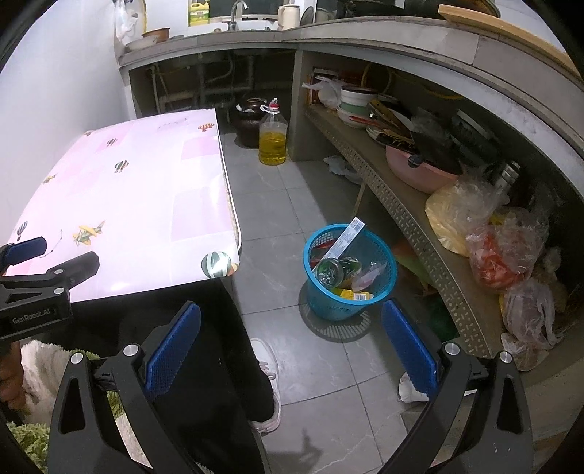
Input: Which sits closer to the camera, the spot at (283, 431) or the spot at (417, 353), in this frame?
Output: The spot at (417, 353)
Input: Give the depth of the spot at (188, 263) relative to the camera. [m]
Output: Approximately 0.211 m
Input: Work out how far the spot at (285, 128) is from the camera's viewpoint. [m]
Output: Approximately 1.111 m
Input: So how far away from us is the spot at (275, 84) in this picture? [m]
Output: Approximately 1.327 m
